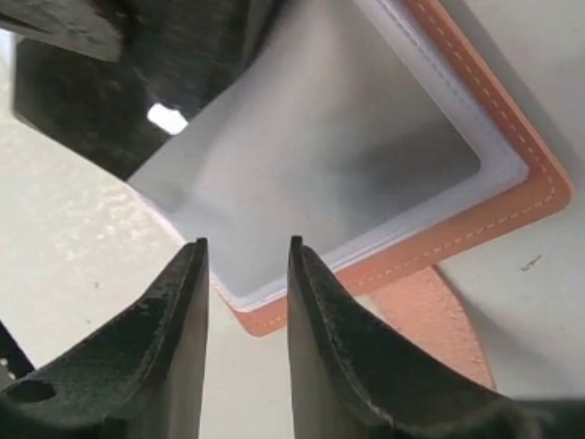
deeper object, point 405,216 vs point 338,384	point 405,216
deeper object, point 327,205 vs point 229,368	point 229,368
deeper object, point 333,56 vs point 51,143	point 51,143
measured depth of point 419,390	0.076 metres
